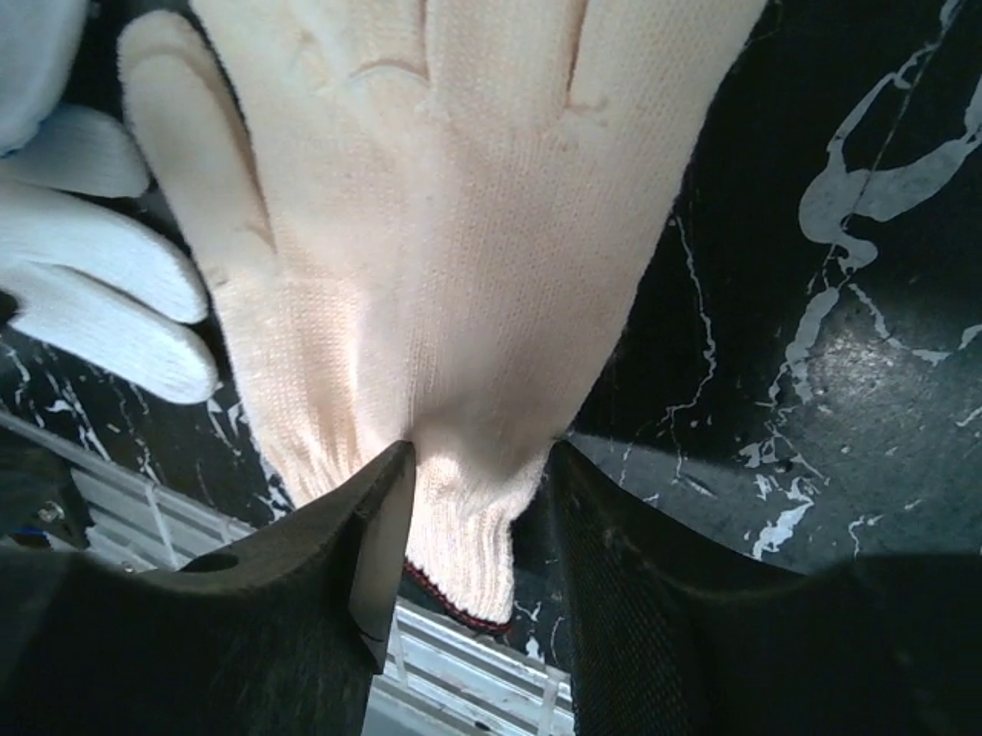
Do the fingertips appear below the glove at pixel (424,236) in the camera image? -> Yes.
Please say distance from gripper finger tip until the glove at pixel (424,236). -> 55 mm from the fingertips.
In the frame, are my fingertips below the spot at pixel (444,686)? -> No.
